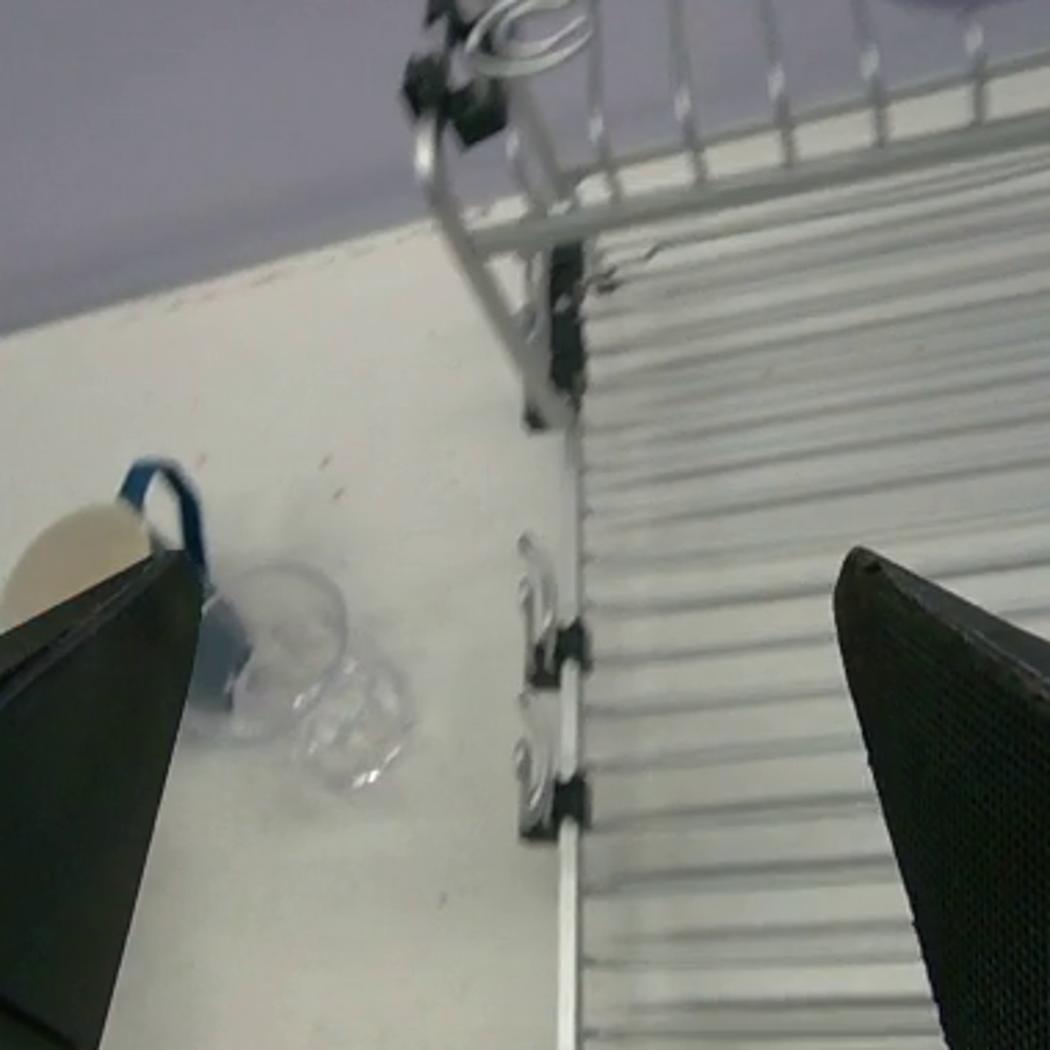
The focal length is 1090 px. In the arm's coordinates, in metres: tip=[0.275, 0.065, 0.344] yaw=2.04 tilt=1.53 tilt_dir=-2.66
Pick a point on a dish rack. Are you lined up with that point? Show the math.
Dish rack: pixel (940, 435)
Where the gripper would land if it went straight down: (822, 991)
Gap right in the image ≈ 0.093 m
Gap up in the image ≈ 0.233 m
Image right, in the arm's axes = (cos(yaw), sin(yaw)) = (cos(2.04), sin(2.04)) = (-0.452, 0.892)
Image up, in the arm's axes = (-sin(yaw), cos(yaw)) = (-0.892, -0.452)
Move = gap right * image right + gap up * image up = 0.093 * (-0.452, 0.892) + 0.233 * (-0.892, -0.452) = (-0.250, -0.022) m
Target = tip + move = (0.275, 0.065) + (-0.250, -0.022) = (0.025, 0.043) m
Distance to move = sqrt((-0.250)^2 + (-0.022)^2) = 0.251 m
Lined up (within 0.02 m)? 0.251 >= 0.02, so no
